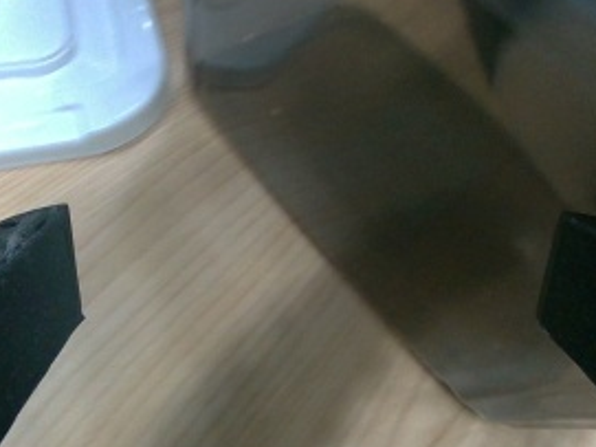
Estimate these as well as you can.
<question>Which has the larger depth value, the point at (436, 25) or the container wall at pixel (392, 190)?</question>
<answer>container wall at pixel (392, 190)</answer>
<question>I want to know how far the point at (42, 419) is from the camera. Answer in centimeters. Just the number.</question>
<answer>13.5</answer>
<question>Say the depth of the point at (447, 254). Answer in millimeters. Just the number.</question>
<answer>133</answer>
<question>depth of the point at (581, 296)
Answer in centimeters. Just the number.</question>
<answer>8.0</answer>
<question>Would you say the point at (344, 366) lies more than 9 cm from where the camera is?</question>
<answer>Yes.</answer>
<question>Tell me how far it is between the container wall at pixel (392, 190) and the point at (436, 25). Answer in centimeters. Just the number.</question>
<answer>4.9</answer>
